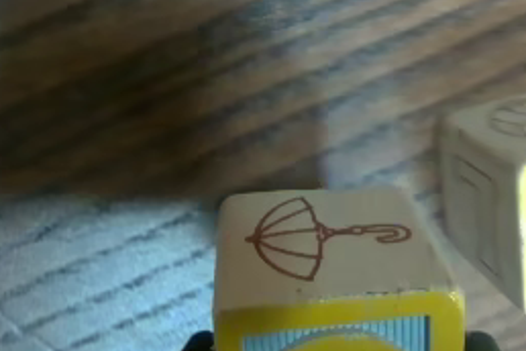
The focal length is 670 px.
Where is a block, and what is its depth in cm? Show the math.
Location: (339, 301)
Edges: (217, 345), (462, 336)
Size in the image = √((462 − 217)² + (345 − 336)²) = 245 px
Actual size ≈ 2.9 cm
Distance from the camera = focal length × actual size / size in the image = 670 × 2.9 / 245 = 7.9 cm
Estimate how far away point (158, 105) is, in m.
0.114
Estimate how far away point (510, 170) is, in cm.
10.6
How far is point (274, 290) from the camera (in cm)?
7.9
